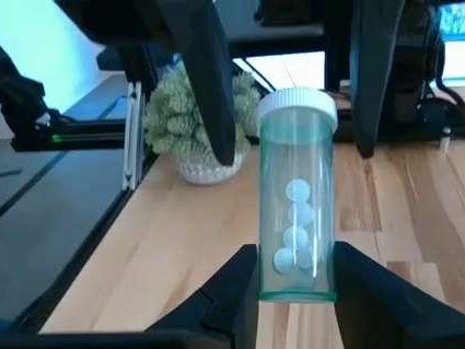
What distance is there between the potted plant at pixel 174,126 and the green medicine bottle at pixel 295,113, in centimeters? 29.7
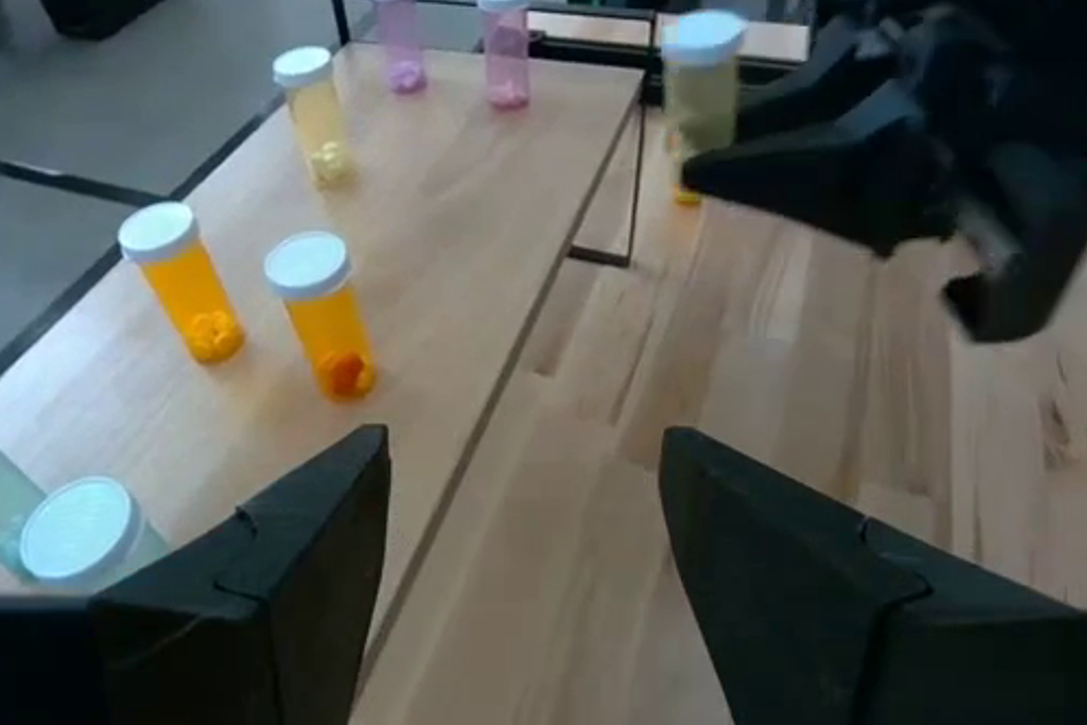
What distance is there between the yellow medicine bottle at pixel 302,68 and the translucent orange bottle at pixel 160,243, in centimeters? 12.0
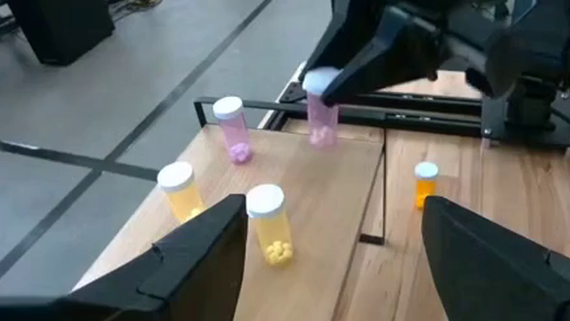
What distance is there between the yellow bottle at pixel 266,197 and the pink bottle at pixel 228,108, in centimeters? 12.3
